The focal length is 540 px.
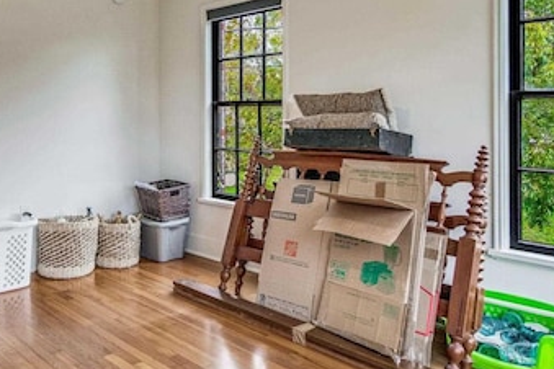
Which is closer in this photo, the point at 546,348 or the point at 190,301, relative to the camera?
the point at 546,348

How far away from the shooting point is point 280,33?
409 cm

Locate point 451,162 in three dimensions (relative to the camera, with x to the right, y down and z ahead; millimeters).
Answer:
(941, -134, 3200)

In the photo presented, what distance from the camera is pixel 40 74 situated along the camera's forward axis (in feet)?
13.1

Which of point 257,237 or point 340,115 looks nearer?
point 340,115

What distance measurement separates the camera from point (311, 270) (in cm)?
313

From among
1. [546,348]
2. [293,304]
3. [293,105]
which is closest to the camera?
[546,348]

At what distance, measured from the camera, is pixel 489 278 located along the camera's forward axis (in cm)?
314

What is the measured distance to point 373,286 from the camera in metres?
2.87

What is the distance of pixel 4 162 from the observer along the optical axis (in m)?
3.82

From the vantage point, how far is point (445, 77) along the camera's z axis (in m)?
3.19

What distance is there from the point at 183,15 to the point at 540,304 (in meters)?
3.38

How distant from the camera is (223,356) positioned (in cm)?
277

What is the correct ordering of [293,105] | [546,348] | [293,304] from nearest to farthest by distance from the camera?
[546,348] → [293,304] → [293,105]

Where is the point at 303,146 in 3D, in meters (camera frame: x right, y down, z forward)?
(0.14, -0.24, 3.34)

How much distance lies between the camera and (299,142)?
3.34 meters

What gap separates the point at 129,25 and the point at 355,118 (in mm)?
2525

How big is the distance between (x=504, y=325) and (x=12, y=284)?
9.92 ft

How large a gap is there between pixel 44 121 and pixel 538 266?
341 cm

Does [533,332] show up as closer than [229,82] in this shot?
Yes

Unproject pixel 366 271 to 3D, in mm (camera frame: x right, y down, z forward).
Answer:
(433, 432, 2902)

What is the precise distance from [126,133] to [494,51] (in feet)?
9.79

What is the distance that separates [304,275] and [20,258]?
203cm
